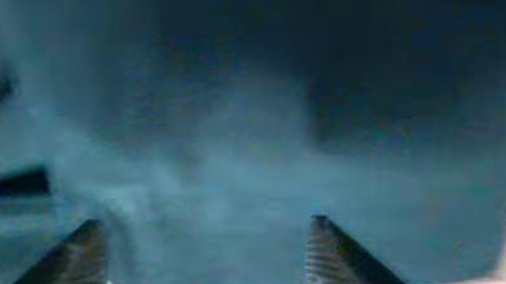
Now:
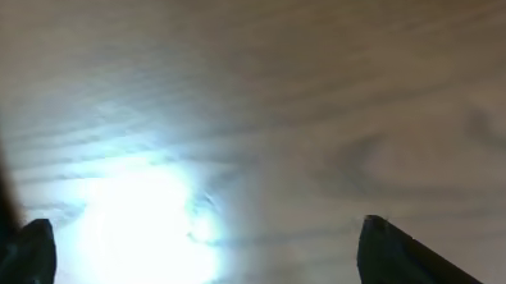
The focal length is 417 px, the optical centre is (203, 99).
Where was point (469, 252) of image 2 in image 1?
out of view
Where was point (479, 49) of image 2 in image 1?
out of view
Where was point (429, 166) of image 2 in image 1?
out of view
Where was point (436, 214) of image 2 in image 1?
out of view
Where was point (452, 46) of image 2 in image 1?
out of view
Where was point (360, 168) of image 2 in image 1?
out of view
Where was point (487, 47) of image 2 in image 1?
out of view
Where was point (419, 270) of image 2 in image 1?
on the gripper
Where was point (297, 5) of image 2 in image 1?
out of view
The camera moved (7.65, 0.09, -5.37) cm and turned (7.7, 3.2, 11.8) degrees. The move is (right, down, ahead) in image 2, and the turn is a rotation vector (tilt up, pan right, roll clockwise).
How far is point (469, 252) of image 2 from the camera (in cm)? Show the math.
In image 1: out of view, so can't triangulate
Estimated depth ≈ 24.5 cm
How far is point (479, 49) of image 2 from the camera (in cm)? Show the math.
In image 1: out of view, so can't triangulate
Estimated depth ≈ 21.6 cm
